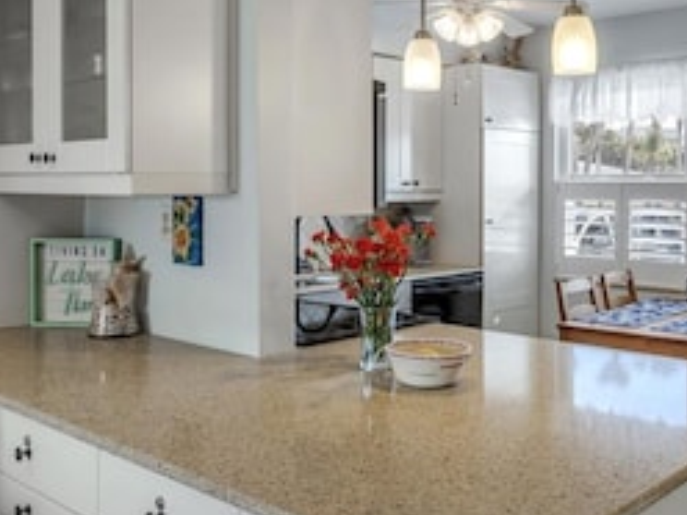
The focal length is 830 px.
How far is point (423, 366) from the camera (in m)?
1.983
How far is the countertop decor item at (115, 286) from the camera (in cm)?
267.2
